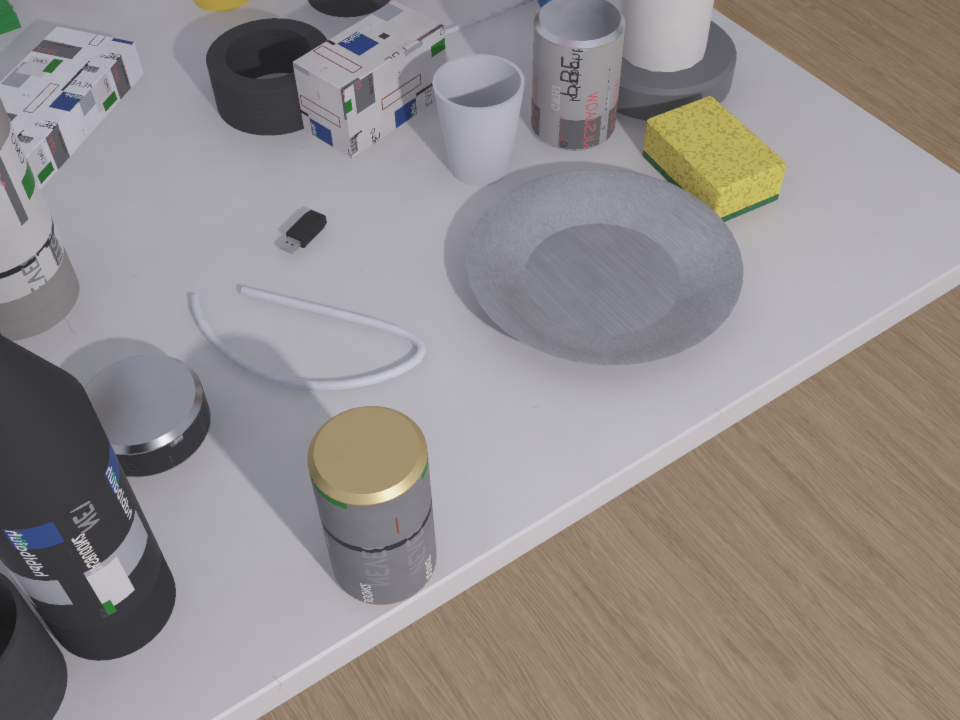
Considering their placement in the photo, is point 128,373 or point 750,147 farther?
point 750,147

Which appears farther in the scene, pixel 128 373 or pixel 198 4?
pixel 198 4

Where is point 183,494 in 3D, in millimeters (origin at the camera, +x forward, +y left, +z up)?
(722, 197, -89)

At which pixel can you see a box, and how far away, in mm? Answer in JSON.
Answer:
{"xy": [66, 93], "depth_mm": 945}

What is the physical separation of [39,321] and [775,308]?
0.550m

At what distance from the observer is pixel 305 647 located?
0.651 metres

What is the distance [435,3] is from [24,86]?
398mm

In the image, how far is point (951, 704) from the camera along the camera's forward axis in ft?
5.198

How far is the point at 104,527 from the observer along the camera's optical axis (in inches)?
22.27

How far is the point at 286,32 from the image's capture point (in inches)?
38.76

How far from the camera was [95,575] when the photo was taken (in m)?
0.582

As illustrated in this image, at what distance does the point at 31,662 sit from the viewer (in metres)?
0.590

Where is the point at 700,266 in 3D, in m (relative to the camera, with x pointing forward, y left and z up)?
(0.836, -0.169, 0.072)

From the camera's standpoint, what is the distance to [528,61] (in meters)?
1.027

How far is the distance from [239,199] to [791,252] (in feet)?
1.483

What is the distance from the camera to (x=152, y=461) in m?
0.716

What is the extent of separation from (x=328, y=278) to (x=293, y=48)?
0.271 meters

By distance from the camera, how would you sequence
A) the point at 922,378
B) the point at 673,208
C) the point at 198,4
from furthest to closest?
the point at 922,378
the point at 198,4
the point at 673,208
